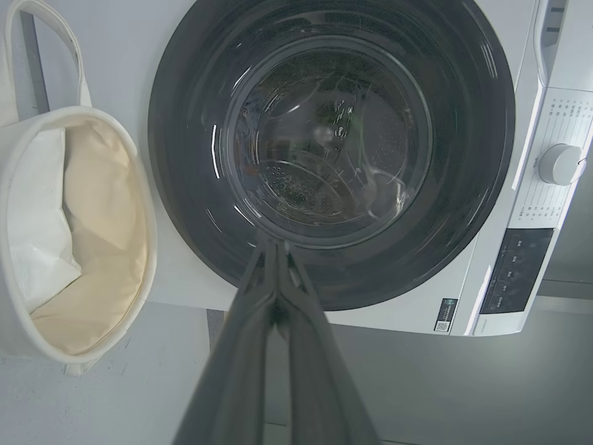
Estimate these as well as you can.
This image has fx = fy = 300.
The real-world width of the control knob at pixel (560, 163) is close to 6.6 cm.
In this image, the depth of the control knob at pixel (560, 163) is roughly 42.5 cm.
